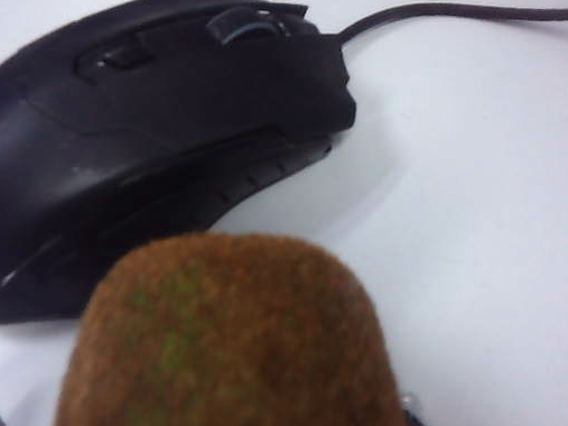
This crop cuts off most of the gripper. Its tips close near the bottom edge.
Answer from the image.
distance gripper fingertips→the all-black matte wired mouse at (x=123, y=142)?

Roughly 5.8cm.

